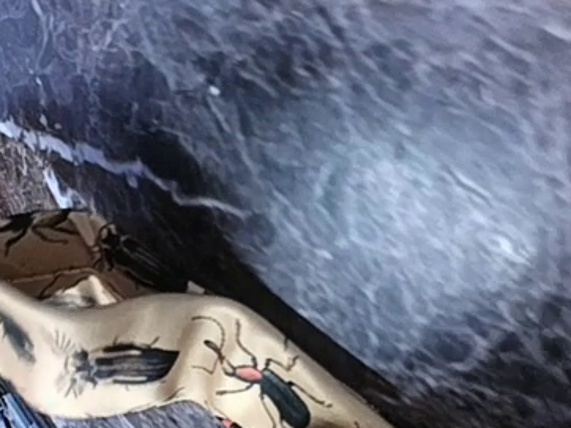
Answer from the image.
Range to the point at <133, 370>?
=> approximately 10.0 cm
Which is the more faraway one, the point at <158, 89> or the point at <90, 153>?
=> the point at <90, 153>
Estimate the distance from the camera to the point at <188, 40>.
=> approximately 9.0 cm
